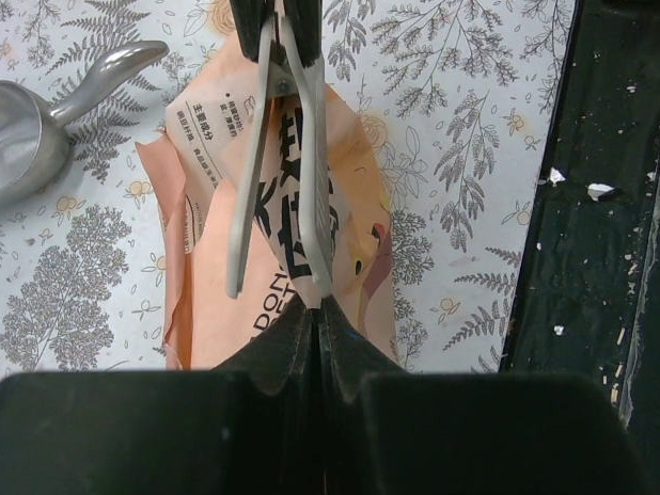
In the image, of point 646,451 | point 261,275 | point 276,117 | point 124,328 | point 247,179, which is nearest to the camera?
point 247,179

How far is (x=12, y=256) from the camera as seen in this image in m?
0.31

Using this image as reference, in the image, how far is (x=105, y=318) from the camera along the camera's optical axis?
0.29 metres

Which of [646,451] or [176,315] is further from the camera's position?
[646,451]

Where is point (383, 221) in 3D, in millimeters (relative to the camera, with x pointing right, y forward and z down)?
(26, 202, -13)

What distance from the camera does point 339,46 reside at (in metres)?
0.30

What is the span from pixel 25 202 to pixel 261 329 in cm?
26.9

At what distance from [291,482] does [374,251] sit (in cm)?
12.8

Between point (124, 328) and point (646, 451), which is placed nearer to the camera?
point (646, 451)

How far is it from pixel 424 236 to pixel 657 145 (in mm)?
155

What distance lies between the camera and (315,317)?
115mm

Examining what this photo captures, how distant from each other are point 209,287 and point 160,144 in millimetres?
86

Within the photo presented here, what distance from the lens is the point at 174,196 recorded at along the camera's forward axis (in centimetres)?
20.8

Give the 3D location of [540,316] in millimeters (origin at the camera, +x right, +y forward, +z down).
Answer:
(129, 258, 42)

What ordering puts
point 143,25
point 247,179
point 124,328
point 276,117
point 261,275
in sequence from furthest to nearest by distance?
point 143,25
point 124,328
point 261,275
point 276,117
point 247,179

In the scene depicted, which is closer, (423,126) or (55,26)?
(423,126)

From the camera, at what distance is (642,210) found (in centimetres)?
26.0

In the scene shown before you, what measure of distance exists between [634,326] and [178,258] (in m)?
0.26

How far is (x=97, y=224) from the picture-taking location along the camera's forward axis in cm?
30.2

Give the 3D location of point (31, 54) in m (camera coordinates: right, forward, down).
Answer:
(-0.244, 0.333, -0.158)

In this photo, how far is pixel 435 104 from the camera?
285 millimetres

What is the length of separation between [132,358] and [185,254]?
13.7 centimetres

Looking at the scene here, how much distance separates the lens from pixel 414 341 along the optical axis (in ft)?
0.86
